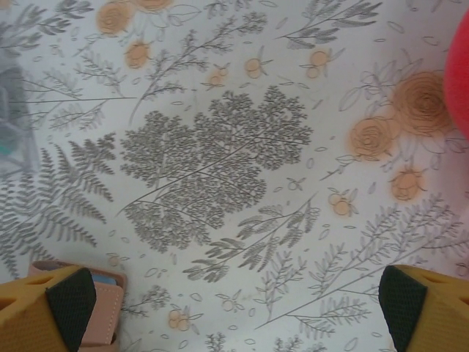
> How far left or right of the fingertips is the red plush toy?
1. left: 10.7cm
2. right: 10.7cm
2
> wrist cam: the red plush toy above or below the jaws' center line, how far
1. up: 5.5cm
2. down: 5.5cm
1
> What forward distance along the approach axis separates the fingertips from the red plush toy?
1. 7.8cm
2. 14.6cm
1
